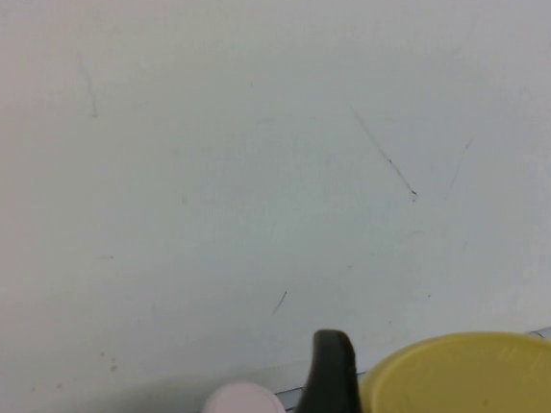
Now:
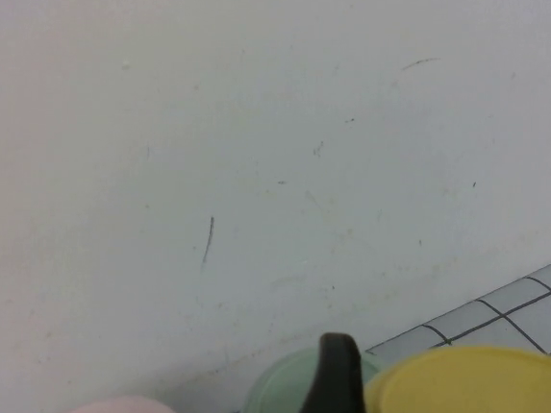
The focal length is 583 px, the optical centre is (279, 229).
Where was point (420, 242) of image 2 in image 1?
[392, 333]
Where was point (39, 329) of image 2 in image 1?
[179, 343]
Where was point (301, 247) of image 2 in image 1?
[326, 324]
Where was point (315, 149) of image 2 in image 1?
[350, 276]
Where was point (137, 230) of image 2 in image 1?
[246, 302]
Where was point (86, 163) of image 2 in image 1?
[235, 267]
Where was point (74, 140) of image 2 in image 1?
[234, 256]
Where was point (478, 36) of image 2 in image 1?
[451, 235]
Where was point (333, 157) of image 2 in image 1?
[358, 282]
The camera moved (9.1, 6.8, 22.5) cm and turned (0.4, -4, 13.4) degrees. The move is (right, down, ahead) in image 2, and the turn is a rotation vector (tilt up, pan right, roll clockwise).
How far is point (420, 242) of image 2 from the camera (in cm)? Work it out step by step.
Match in image 1: (392, 333)
Lens distortion: small
With the camera's turn undone = (392, 333) rotated by (-0.4, 4, -13.4) degrees = (457, 305)
Parallax in y = 305 - 242 = 63 px
Pixels from centre = 305 - 229 = 76 px
Depth = (focal length · move down - pixels from centre · move ahead) / parallax = (583 · 6.8 - 76 · 22.5) / 63 = (3964.4 - 1710) / 63 = 2254.4 / 63 = 35.8 cm
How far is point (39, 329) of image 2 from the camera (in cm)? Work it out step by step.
Match in image 1: (179, 343)
Lens distortion: small
With the camera's turn undone = (179, 343) rotated by (-0.4, 4, -13.4) degrees = (249, 362)
Parallax in x = 249 - 39 = 210 px
Pixels from centre = 249 - 279 = -30 px
Depth = (focal length · move right - pixels from centre · move ahead) / parallax = (583 · 9.1 - (-30) · 22.5) / 210 = (5305.3 - (-675)) / 210 = 5980.3 / 210 = 28.5 cm
